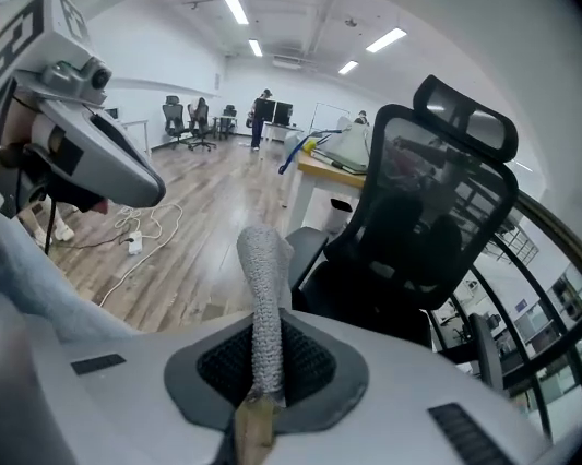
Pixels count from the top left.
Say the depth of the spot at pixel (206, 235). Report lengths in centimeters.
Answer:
approx. 120.2 cm
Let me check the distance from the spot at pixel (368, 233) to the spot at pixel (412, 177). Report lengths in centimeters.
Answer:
approx. 21.3 cm
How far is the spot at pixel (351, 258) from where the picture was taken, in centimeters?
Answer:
approx. 55.4 cm
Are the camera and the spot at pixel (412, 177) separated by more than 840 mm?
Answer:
no
